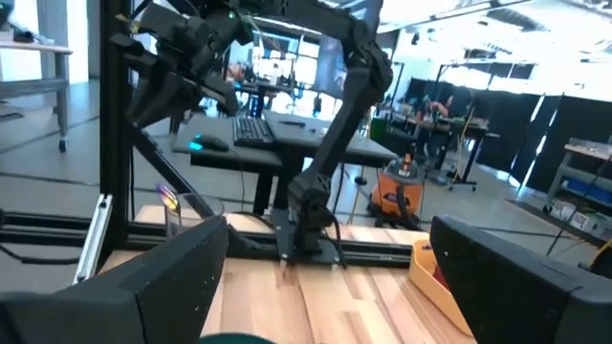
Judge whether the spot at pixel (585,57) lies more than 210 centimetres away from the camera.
yes

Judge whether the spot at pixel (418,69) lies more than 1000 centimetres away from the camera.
no

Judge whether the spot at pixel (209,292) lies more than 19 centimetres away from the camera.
no

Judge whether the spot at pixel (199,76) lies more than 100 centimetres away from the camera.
no

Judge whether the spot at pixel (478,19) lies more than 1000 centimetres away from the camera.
no

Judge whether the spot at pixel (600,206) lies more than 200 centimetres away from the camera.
yes

